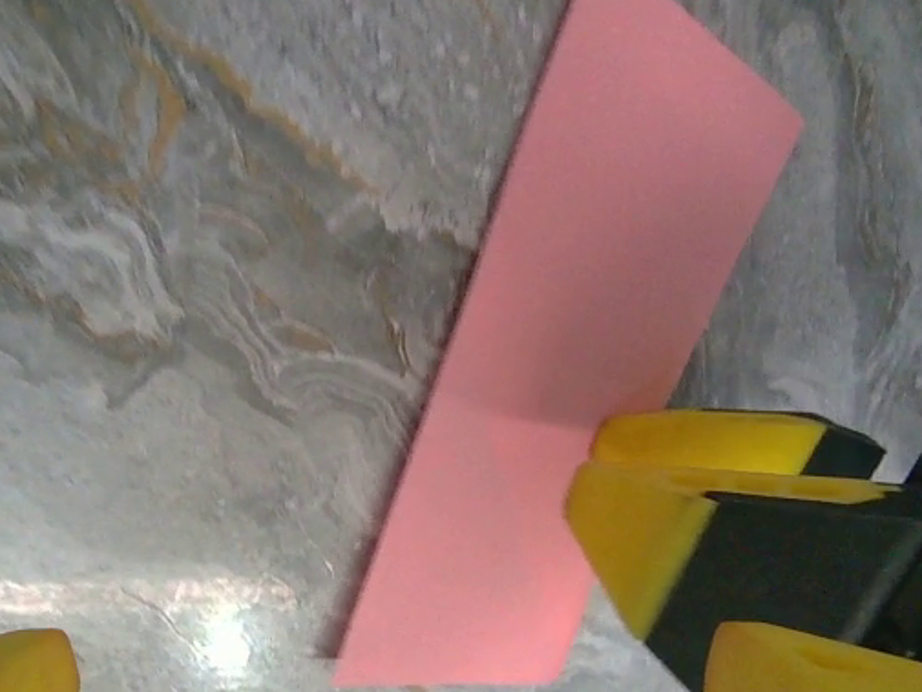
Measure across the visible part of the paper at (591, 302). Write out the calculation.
Physical span: about 20.4 cm
Endpoints: (441, 683), (700, 28)
Span in the image = sqrt((700 - 441)^2 + (683 - 28)^2) = 704 px
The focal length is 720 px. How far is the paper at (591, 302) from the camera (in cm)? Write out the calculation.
Depth = focal length * physical span / span in the image = 720 * 20.4 / 704 = 20.9 cm
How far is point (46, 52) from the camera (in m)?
0.117
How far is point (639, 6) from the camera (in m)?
0.185
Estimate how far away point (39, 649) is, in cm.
8.4
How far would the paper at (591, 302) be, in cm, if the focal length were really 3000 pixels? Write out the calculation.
Depth = focal length * physical span / span in the image = 3000 * 20.4 / 704 = 86.9 cm
